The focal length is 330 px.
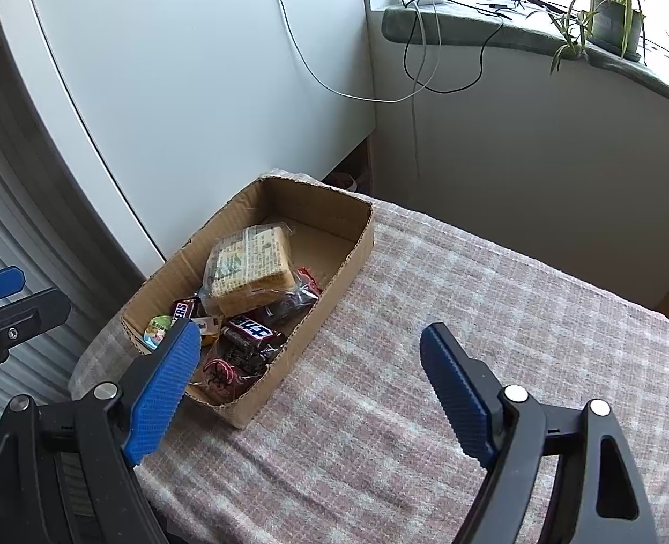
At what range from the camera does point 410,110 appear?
68.3 centimetres

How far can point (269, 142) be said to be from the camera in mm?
508

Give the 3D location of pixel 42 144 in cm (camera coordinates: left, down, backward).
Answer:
(38.8, -15.9, -28.4)

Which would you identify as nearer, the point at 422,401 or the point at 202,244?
the point at 422,401

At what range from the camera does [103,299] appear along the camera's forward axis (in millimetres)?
473

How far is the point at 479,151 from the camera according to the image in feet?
2.150

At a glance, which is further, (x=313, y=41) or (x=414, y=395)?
(x=313, y=41)

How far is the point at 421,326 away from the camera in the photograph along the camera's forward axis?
0.322 meters

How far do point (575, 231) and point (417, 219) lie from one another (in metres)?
0.524

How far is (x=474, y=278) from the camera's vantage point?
348mm

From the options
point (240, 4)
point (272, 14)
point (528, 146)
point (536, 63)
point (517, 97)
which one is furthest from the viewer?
point (528, 146)

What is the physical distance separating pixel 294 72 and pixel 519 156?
1.627 feet

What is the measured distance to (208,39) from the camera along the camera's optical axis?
0.324 metres

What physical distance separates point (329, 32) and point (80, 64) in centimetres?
45.5

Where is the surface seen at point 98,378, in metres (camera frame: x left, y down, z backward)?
(0.279, 0.138, -0.309)

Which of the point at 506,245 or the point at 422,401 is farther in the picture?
the point at 506,245

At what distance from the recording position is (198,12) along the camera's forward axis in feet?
0.947

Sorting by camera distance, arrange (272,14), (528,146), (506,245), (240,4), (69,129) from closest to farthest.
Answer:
(69,129), (240,4), (272,14), (528,146), (506,245)

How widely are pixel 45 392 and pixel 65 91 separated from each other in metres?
0.534

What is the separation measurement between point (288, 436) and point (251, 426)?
3.6 cm

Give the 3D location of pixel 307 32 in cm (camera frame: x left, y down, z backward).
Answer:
(3.8, -40.7, -45.7)

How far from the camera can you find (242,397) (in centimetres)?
23.3

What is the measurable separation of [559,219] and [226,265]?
2.396ft
